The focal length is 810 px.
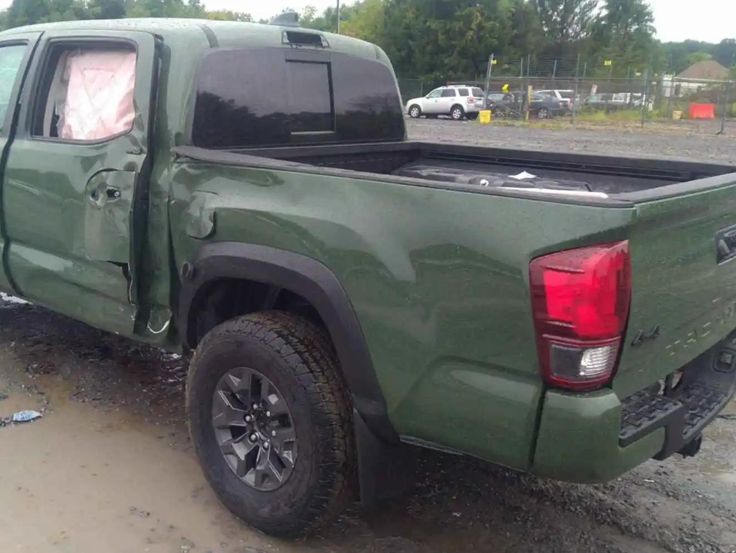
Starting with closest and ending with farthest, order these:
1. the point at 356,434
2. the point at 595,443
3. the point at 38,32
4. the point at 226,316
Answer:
1. the point at 595,443
2. the point at 356,434
3. the point at 226,316
4. the point at 38,32

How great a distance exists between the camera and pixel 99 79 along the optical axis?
388 cm

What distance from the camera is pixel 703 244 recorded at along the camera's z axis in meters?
2.81

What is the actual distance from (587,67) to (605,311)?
5984cm

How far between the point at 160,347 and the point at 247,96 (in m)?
1.23

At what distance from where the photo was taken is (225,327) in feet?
10.6

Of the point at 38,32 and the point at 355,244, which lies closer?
the point at 355,244

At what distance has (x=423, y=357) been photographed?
267 cm

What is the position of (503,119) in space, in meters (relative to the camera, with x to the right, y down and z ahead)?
(5.88, -6.86, 36.22)

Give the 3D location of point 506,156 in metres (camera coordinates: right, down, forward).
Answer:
(0.75, -0.65, 4.50)

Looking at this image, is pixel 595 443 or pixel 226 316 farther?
pixel 226 316

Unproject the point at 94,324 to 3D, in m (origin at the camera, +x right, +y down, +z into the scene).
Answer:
(-1.32, 0.23, 3.84)

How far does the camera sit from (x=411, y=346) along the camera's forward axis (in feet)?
8.84

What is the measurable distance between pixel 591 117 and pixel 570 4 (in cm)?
4708

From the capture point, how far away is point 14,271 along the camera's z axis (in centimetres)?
419

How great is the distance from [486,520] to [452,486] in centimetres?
31

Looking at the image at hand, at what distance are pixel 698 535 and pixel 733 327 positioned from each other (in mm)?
866

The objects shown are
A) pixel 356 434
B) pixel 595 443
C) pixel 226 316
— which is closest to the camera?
pixel 595 443

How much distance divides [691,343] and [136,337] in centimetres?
231

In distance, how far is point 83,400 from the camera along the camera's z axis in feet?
14.8

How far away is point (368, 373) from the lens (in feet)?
9.26

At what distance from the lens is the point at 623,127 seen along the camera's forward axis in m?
29.9

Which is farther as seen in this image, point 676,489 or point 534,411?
point 676,489
